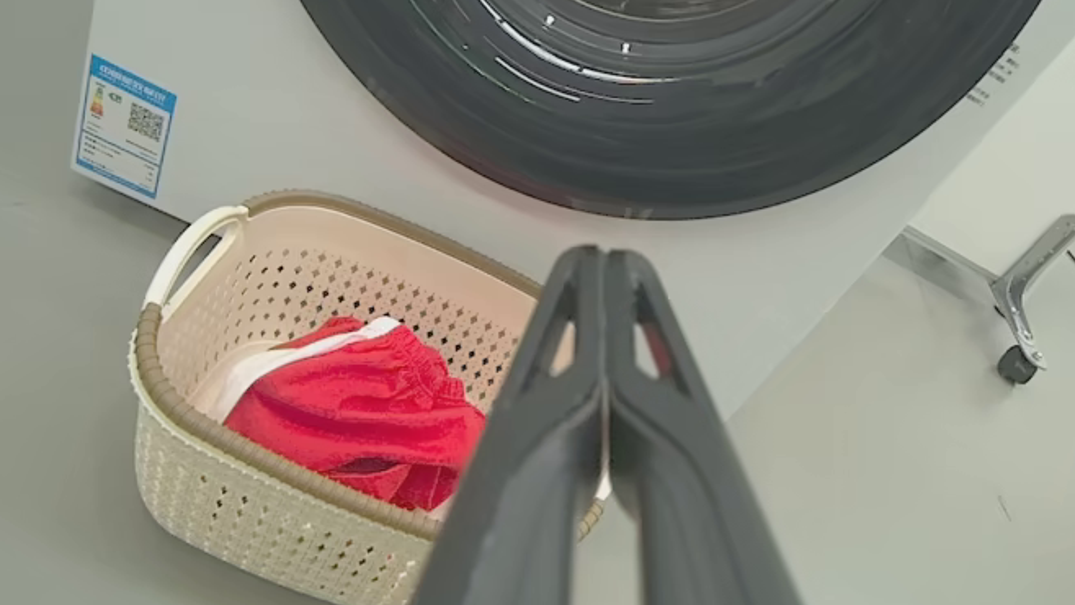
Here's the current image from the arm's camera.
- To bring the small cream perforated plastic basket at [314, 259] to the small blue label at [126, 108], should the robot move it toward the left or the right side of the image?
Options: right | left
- left
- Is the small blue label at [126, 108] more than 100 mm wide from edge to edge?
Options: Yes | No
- No
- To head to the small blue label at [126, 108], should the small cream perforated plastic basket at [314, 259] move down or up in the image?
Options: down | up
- up
